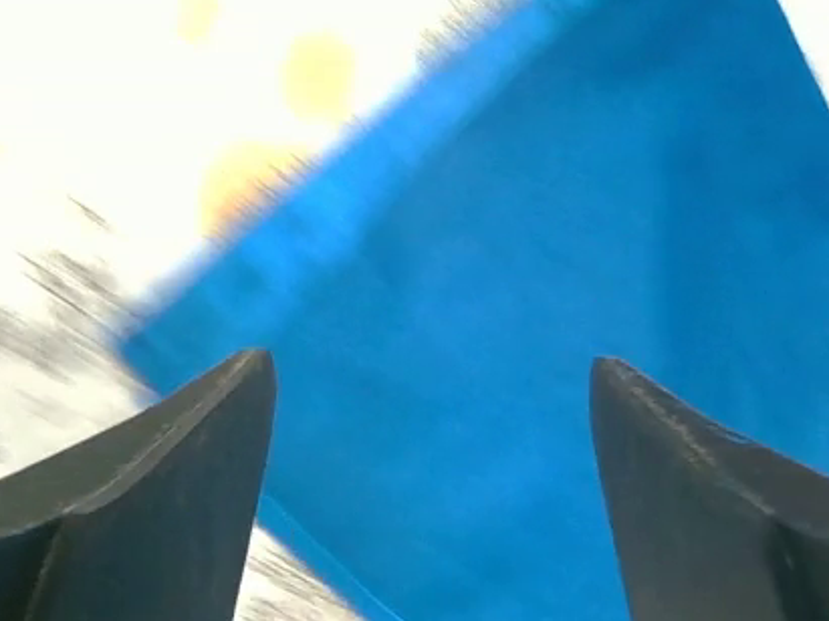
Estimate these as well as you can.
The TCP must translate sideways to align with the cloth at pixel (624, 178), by 6.6 centimetres to the right.
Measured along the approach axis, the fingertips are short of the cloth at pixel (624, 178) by 12.1 centimetres.
